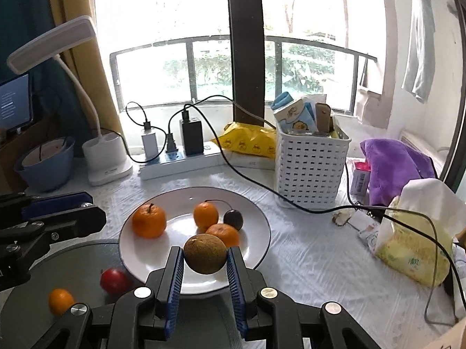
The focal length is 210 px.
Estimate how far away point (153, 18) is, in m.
1.360
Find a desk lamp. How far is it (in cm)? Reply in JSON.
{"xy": [107, 160], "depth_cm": 42.6}
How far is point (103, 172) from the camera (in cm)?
42.3
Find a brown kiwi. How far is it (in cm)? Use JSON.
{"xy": [204, 250], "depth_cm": 11.2}
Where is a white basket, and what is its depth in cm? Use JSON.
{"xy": [308, 162], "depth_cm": 25.5}
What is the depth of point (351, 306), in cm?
16.4
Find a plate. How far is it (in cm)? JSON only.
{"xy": [142, 256], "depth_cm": 24.0}
